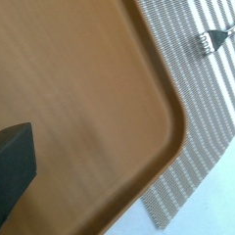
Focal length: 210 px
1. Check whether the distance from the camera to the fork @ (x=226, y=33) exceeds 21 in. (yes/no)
No
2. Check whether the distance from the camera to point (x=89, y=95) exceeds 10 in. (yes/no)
No
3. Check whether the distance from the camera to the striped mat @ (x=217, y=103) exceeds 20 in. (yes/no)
No
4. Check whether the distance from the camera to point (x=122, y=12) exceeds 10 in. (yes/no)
No
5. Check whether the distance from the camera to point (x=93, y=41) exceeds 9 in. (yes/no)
No
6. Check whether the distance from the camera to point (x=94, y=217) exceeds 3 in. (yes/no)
Yes
